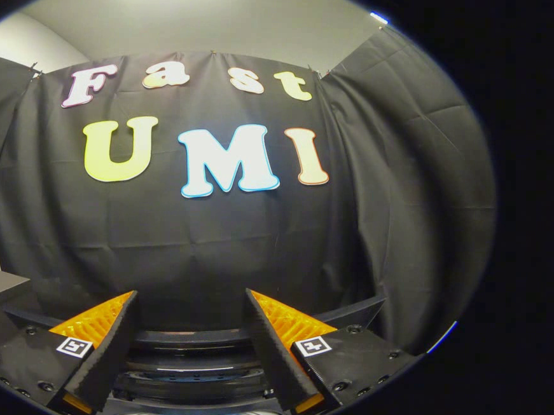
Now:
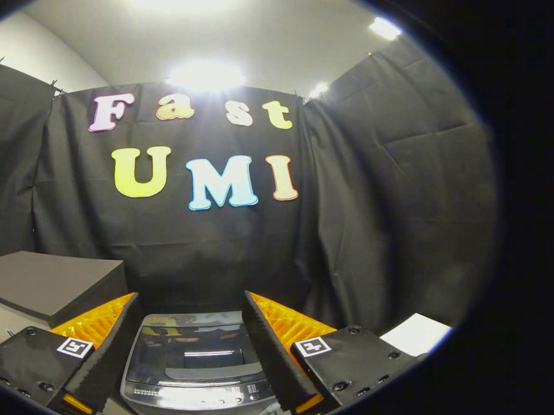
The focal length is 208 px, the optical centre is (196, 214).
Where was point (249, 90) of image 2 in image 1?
[256, 60]
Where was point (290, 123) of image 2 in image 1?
[309, 95]
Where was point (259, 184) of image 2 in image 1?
[279, 162]
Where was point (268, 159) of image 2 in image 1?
[287, 132]
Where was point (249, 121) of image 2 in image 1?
[259, 88]
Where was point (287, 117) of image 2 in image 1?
[304, 89]
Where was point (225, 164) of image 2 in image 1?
[231, 136]
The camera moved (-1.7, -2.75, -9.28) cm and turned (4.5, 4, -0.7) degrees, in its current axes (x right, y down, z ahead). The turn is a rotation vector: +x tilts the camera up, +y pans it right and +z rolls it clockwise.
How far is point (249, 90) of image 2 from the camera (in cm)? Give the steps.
Same point in image 1: (256, 60)
Lens distortion: too large to triangulate
Estimated depth ≈ 72.8 cm
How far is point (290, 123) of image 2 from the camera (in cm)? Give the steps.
Same point in image 1: (309, 95)
Lens distortion: too large to triangulate
Estimated depth ≈ 74.0 cm
